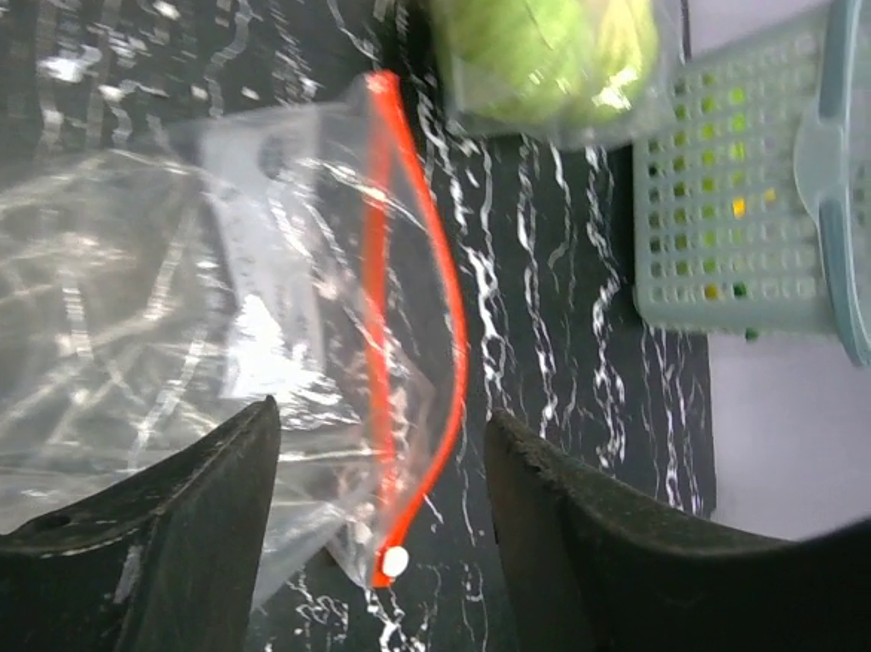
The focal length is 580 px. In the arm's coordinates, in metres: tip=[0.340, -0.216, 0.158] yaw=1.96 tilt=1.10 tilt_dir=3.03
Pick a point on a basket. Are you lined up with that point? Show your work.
Basket: pixel (754, 192)
Going straight down, the gripper lands at: (159, 392)
Gap right in the picture ≈ 0.404 m
Gap up in the picture ≈ 0.144 m
Picture right, in the arm's axes = (cos(yaw), sin(yaw)) = (cos(1.96), sin(1.96)) = (-0.379, 0.925)
Picture up, in the arm's axes = (-sin(yaw), cos(yaw)) = (-0.925, -0.379)
Move = gap right * picture right + gap up * picture up = 0.404 * (-0.379, 0.925) + 0.144 * (-0.925, -0.379) = (-0.286, 0.319) m
Target = tip + move = (0.340, -0.216) + (-0.286, 0.319) = (0.054, 0.103) m
Length of the move = sqrt((-0.286)^2 + 0.319^2) = 0.428 m
Lined up (within 0.02 m)? 0.428 >= 0.02, so no
